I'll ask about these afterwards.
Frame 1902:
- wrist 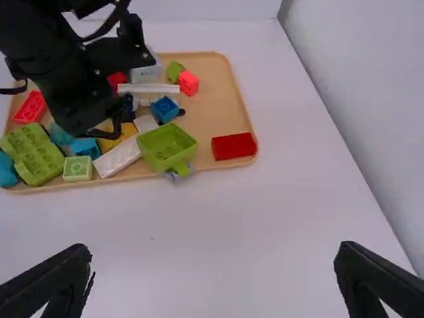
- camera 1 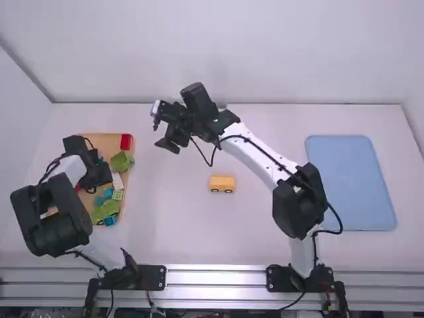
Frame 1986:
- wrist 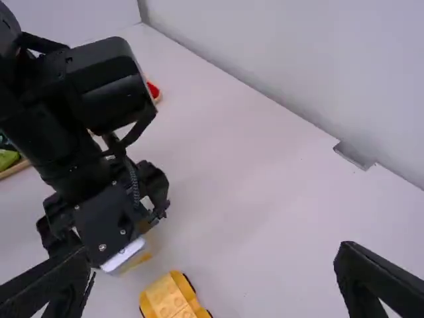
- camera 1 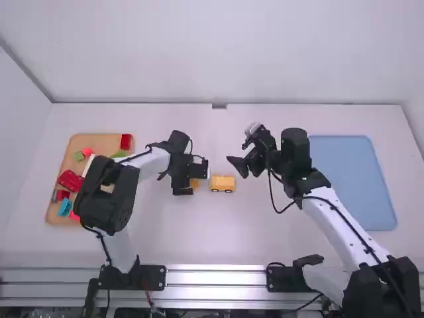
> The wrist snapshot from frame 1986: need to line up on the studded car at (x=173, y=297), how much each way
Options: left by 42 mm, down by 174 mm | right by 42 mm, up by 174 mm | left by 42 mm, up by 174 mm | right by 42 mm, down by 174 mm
left by 42 mm, down by 174 mm
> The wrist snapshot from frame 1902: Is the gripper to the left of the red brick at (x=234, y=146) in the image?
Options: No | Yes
Yes
